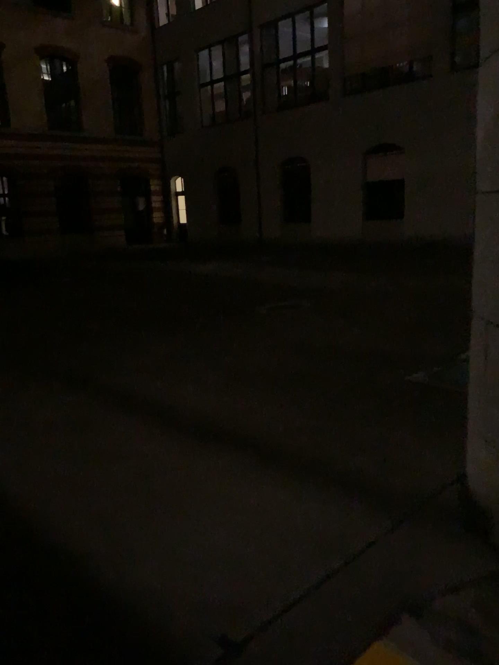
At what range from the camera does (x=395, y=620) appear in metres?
1.93

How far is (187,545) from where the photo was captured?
96.7 inches

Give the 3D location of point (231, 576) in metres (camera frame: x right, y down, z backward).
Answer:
(-0.07, 1.01, -2.22)

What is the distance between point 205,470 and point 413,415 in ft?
4.88

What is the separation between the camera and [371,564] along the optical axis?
2238 mm

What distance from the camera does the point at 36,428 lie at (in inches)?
161

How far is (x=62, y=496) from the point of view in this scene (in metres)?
3.03

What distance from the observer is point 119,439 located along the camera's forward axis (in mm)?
3770

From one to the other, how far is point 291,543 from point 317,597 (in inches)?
14.4

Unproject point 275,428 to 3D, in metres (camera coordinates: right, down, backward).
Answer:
(0.18, 0.70, -3.76)

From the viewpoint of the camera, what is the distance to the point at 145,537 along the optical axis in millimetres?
2547

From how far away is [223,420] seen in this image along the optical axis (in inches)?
157

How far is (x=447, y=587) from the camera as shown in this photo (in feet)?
6.81

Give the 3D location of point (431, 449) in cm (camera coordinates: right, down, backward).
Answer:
(107, 72, -322)
